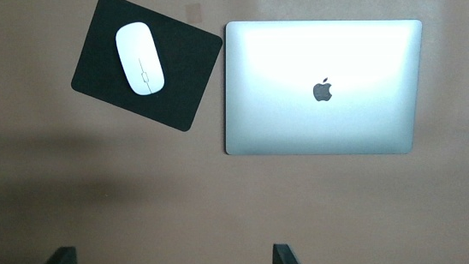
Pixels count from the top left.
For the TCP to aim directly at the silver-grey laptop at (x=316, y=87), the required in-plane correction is 0.196 meters to the right and 0.094 meters up.
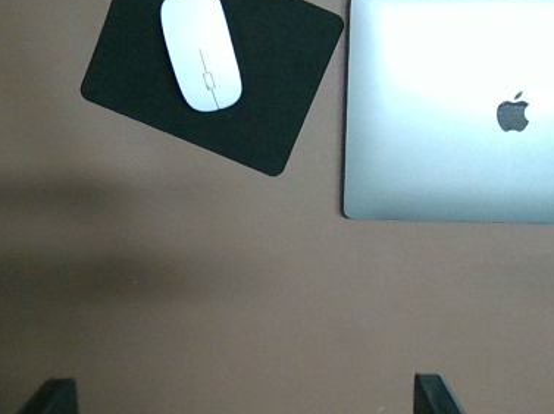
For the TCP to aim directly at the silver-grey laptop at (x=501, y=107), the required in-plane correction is 0.208 meters to the right and 0.091 meters up.
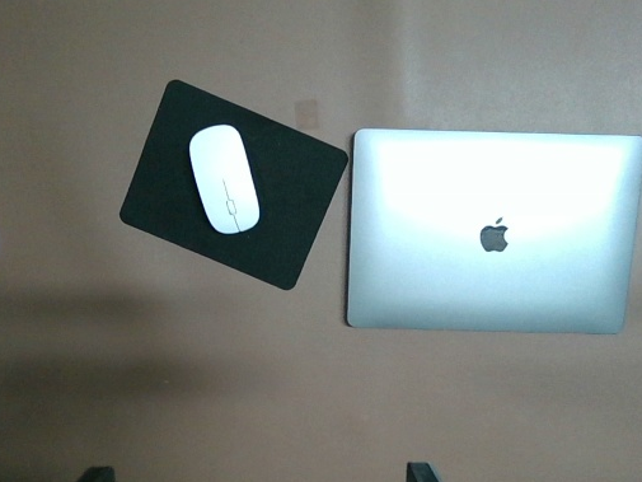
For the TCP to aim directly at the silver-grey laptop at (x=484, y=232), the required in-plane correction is 0.211 meters to the right and 0.091 meters up.
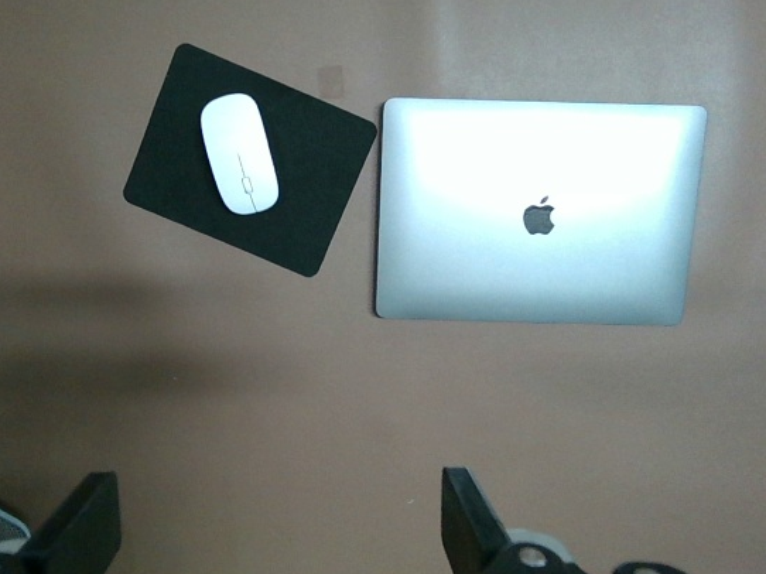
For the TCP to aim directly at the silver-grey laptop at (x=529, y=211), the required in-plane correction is 0.211 meters to the right and 0.091 meters up.
